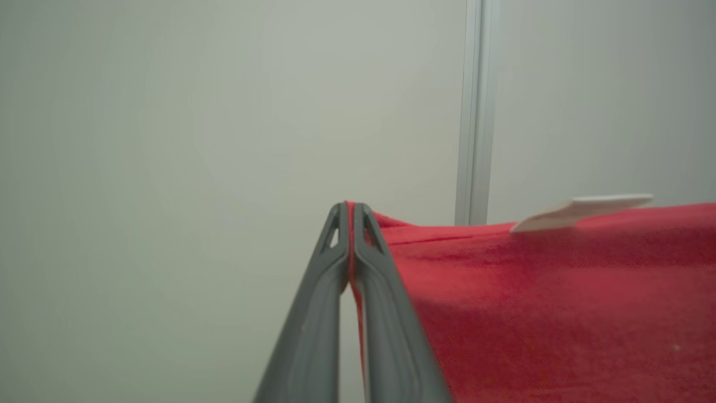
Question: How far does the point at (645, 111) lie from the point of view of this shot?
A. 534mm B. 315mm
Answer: A.

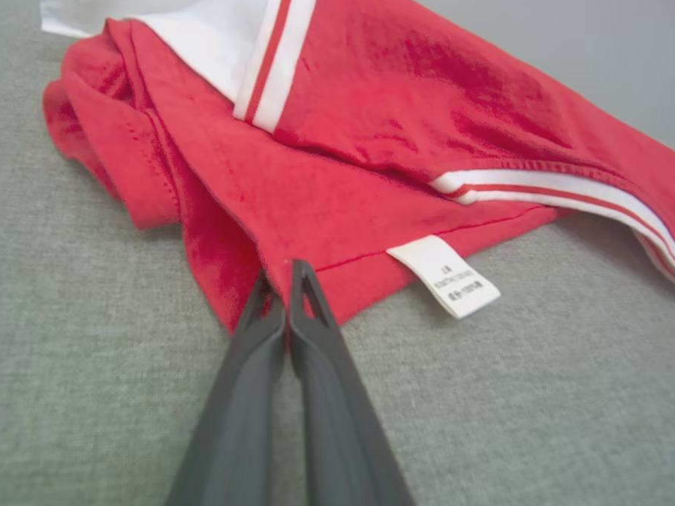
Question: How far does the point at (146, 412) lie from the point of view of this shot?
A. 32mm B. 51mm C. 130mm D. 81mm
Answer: D.

